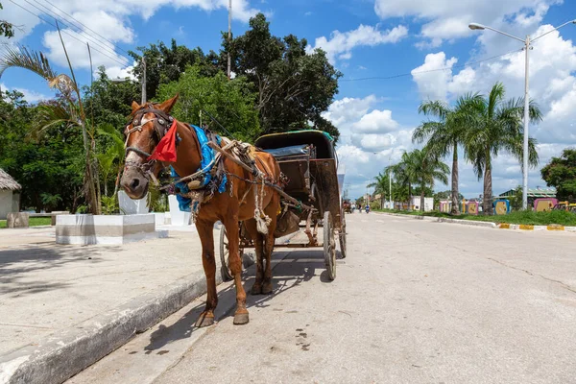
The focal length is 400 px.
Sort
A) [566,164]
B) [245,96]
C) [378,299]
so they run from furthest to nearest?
1. [566,164]
2. [245,96]
3. [378,299]

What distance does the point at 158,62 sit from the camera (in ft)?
91.1

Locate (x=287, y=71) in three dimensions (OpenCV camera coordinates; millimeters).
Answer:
(-31, -7834, 25859)

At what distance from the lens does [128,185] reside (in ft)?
9.45

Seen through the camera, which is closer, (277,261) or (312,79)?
(277,261)

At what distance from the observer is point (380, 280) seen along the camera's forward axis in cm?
601

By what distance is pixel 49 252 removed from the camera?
8148mm

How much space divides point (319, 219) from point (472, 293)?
291 centimetres

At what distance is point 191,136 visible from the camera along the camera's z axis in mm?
3736

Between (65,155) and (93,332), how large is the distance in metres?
27.5

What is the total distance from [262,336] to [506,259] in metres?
6.33

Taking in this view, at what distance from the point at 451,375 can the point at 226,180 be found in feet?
8.09

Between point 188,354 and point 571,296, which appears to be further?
point 571,296

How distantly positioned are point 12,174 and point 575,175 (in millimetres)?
49828

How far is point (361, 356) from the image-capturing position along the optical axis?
313cm

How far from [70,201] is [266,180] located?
3111 cm

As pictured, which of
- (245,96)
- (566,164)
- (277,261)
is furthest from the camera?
(566,164)

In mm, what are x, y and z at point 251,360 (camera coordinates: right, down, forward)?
(-288, 1315, 3104)

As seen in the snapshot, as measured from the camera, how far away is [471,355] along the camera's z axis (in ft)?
10.3

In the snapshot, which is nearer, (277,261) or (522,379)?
(522,379)

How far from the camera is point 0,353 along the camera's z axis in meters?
2.75

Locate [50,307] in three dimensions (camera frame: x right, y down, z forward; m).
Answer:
(-2.36, 1.15, 3.96)

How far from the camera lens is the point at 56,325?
3398mm
